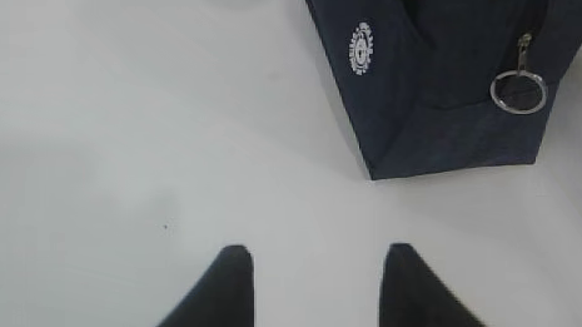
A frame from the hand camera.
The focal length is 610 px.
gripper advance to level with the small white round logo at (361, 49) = 0.285 meters
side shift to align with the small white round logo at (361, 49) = 0.032 meters right
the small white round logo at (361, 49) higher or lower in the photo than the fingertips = higher
